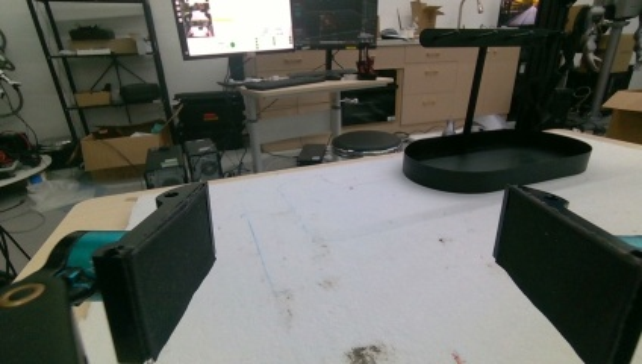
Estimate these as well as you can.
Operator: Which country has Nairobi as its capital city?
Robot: Kenya
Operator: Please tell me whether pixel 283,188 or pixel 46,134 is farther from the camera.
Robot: pixel 46,134
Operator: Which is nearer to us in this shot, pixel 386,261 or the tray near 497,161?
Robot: pixel 386,261
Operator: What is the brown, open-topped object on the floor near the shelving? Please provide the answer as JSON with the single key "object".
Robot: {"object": "cardboard box"}
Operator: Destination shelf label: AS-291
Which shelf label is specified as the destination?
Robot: AS-291
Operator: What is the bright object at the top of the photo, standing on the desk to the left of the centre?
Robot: It is a computer monitor that is switched on.
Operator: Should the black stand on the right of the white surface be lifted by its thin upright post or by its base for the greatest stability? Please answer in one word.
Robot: Base
